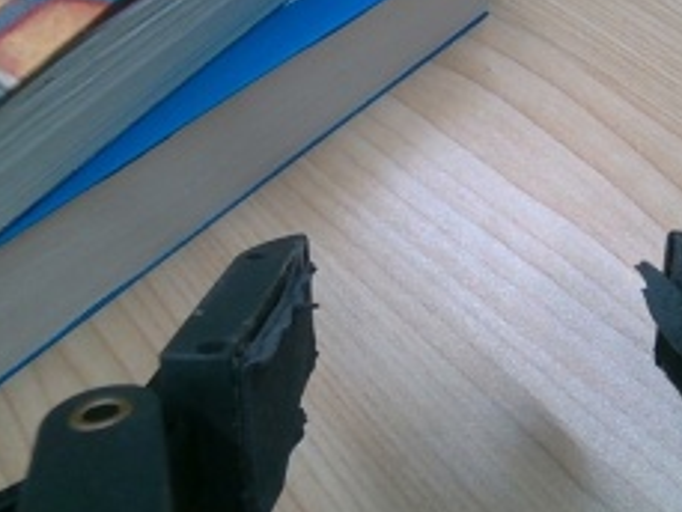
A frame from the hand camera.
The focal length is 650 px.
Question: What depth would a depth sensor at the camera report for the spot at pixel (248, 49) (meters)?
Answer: 0.125 m.

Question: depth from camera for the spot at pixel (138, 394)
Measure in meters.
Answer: 0.069 m.

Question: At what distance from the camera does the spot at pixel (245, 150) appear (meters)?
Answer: 0.138 m.

